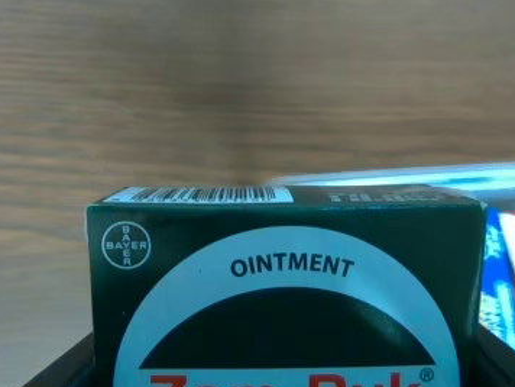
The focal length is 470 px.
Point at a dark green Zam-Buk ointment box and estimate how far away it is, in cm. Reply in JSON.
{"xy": [287, 294], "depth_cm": 7.1}
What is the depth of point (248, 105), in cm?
34.1
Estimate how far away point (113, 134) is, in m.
0.32
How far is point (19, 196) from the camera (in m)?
0.29
